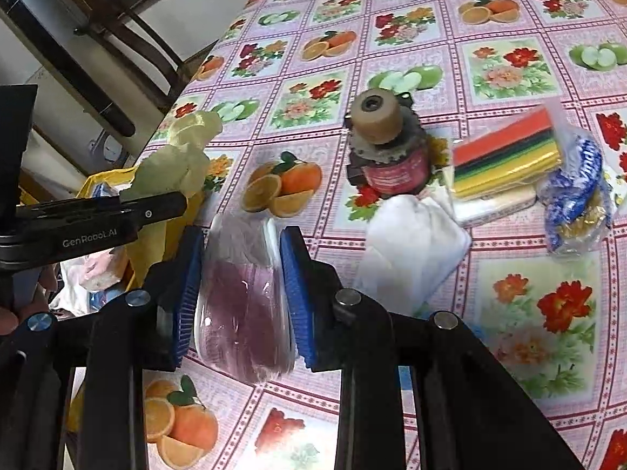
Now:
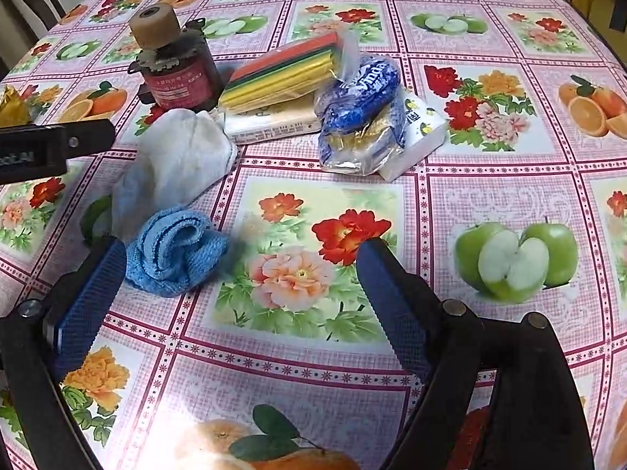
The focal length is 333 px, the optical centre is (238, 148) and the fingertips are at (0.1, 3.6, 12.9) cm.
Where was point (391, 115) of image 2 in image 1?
[603, 200]
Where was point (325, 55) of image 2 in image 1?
[551, 145]
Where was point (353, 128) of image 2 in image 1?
[575, 216]
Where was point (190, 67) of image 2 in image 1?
[412, 154]
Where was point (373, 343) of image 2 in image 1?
[577, 393]
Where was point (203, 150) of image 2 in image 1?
[444, 244]
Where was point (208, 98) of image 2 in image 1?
[424, 178]
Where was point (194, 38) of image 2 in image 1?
[409, 120]
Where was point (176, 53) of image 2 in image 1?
[398, 142]
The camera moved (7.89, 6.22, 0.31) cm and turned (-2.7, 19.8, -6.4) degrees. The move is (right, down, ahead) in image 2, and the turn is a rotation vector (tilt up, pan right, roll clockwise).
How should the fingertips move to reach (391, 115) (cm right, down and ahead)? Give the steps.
Same point in image 1: (603, 200)
Lens distortion: too large to triangulate
Estimated depth ~ 15.9 cm
Right of the camera ~ 7.9 cm
Down from the camera ~ -1.7 cm
From the fingertips = (right, down, depth) - fingertips = (7.9, -1.7, 15.9) - (0.1, 3.6, 12.9) = (7.8, -5.3, 3.0) cm
Between the fingers? no
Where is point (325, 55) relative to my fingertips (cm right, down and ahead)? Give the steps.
Same point in image 1: (551, 145)
Lens distortion: too large to triangulate
Estimated depth ~ 18.4 cm
Right of the camera ~ 5.0 cm
Down from the camera ~ -5.4 cm
From the fingertips = (right, down, depth) - fingertips = (5.0, -5.4, 18.4) - (0.1, 3.6, 12.9) = (4.9, -9.0, 5.5) cm
Between the fingers? no
